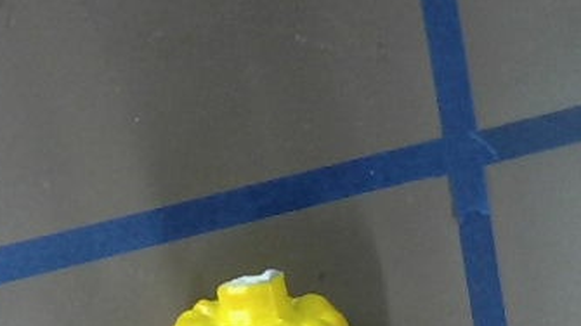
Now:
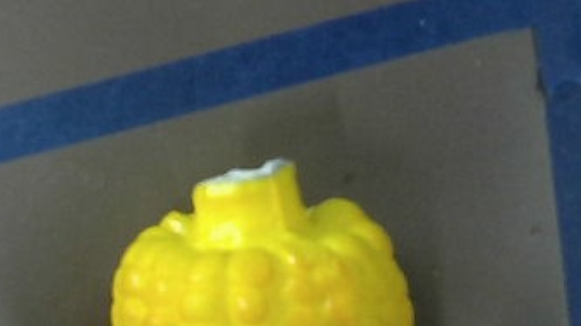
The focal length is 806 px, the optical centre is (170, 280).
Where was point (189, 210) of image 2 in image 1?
[213, 298]
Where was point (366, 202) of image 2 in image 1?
[333, 294]
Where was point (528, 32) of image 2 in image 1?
[444, 178]
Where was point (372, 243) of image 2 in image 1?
[334, 325]
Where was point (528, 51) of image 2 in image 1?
[445, 191]
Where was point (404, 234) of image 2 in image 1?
[361, 314]
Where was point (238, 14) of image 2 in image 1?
[247, 166]
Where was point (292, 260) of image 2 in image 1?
out of view
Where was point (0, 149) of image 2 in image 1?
[84, 254]
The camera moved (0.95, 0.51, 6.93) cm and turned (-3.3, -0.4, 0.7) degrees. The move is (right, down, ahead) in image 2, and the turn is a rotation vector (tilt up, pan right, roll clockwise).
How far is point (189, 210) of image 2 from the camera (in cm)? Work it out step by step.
In image 1: (213, 298)
Lens distortion: small
With the camera's turn undone = (213, 298) rotated by (3.3, 0.4, -0.7) degrees = (219, 251)
Disparity in y = 251 - 210 = 41 px
Pixels from centre = 251 - 280 = -29 px
Depth = (focal length * move down - pixels from centre * move ahead) / disparity = (806 * 0.51 - (-29) * 6.93) / 41 = (411.06 - (-200.97)) / 41 = 612.03 / 41 = 14.9 cm
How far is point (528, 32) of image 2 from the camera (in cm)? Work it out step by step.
In image 1: (444, 178)
Lens distortion: small
With the camera's turn undone = (444, 178) rotated by (3.3, 0.4, -0.7) degrees = (451, 127)
Disparity in y = 127 - 32 = 95 px
Pixels from centre = 127 - 280 = -153 px
Depth = (focal length * move down - pixels from centre * move ahead) / disparity = (806 * 0.51 - (-153) * 6.93) / 95 = (411.06 - (-1060.29)) / 95 = 1471.35 / 95 = 15.5 cm
